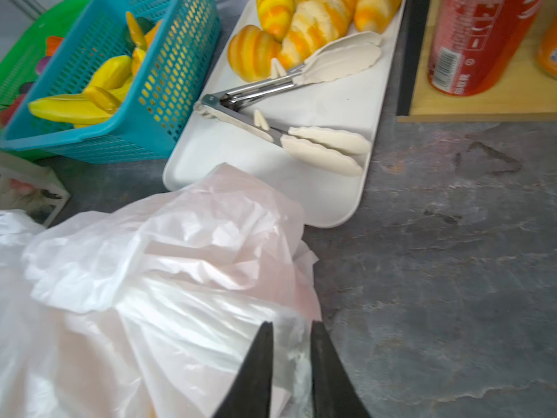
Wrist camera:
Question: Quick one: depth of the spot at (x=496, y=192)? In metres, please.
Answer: 0.189 metres

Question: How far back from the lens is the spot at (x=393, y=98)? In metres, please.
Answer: 0.253 metres

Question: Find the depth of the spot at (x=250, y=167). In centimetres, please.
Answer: 29.2 centimetres

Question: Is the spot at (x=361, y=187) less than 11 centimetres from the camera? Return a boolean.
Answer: False

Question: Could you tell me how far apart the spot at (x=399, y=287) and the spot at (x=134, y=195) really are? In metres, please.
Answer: 0.370 metres

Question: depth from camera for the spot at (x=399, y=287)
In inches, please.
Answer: 7.6 inches

